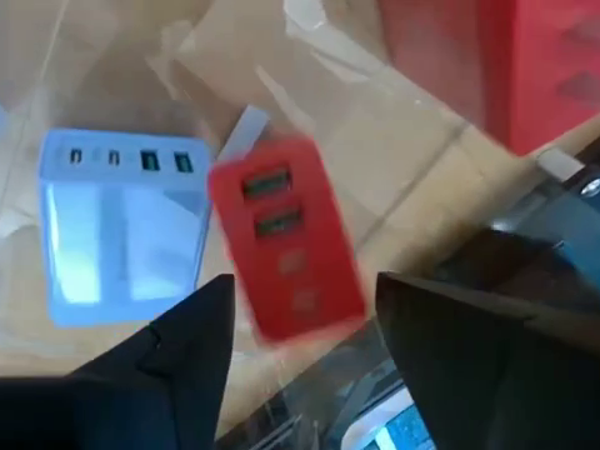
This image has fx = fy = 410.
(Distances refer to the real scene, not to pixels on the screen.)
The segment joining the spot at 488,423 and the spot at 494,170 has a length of 16.3 centimeters.
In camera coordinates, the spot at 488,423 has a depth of 6.4 centimeters.
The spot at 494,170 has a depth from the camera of 20.2 centimeters.
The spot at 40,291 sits 14.9 centimeters from the camera.
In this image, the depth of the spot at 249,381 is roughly 25.0 centimeters.
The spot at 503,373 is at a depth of 6.0 centimeters.
